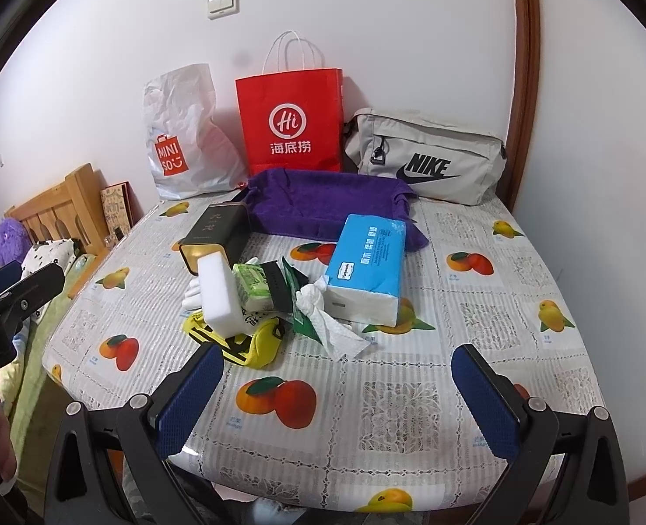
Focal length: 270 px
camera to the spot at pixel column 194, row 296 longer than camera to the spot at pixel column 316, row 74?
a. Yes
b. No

b. No

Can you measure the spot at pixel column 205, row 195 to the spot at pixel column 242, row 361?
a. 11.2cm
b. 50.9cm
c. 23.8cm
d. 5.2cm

b. 50.9cm

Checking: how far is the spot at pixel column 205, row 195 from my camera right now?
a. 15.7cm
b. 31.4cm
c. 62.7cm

c. 62.7cm

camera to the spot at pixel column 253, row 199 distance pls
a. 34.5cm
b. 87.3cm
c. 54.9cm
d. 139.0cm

c. 54.9cm

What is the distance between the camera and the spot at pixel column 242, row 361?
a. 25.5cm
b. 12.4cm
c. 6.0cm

a. 25.5cm

